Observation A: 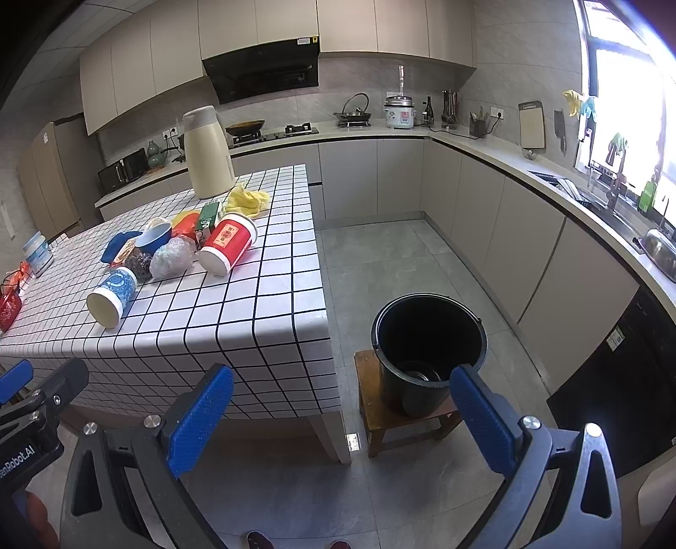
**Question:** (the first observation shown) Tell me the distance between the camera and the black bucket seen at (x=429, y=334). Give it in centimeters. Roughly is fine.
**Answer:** 63cm

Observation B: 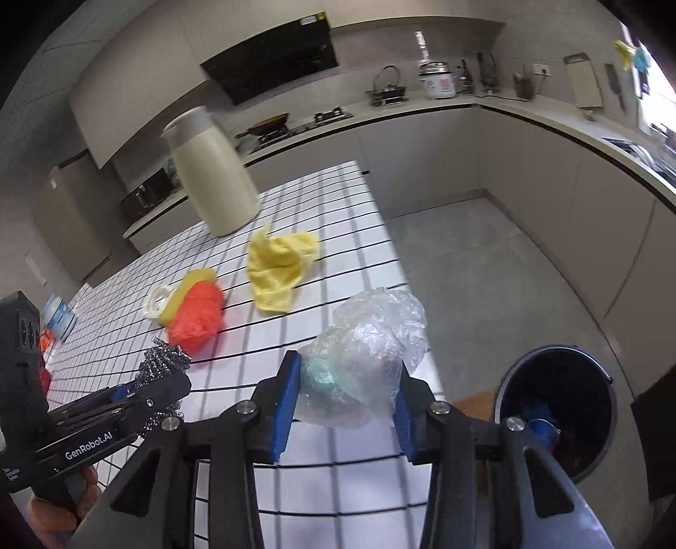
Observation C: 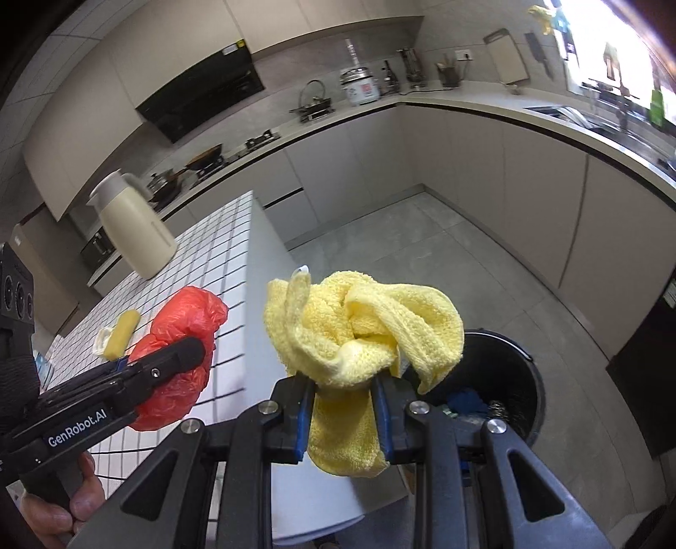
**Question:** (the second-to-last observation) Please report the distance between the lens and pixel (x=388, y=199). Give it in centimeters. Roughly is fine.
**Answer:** 176cm

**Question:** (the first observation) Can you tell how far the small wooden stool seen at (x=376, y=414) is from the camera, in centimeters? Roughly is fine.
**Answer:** 61cm

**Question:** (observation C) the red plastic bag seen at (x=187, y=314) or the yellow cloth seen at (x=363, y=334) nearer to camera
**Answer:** the yellow cloth

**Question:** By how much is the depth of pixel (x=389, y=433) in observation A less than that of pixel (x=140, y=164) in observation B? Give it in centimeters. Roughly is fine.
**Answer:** 79cm

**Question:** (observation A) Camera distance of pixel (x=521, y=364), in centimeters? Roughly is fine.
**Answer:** 108cm

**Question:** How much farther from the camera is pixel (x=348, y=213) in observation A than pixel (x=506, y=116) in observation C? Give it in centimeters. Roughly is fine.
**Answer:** 138cm

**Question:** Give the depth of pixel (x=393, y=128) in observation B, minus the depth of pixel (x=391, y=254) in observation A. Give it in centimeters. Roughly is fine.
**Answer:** -46cm

